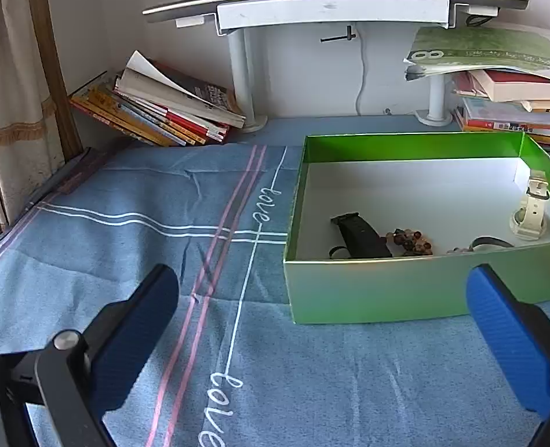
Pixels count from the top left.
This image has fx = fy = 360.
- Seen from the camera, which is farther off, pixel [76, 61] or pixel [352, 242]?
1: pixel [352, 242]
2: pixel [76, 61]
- 2
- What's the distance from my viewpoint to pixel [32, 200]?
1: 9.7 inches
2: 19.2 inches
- 2
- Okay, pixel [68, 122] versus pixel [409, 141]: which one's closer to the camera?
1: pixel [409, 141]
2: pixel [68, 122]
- 1
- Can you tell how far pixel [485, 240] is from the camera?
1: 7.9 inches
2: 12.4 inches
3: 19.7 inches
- 2
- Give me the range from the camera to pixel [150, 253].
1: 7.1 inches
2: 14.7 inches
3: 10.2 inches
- 2
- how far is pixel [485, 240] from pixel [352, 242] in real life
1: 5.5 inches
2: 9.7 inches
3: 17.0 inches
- 1
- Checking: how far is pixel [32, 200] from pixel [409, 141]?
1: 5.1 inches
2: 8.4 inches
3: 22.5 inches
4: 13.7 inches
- 3
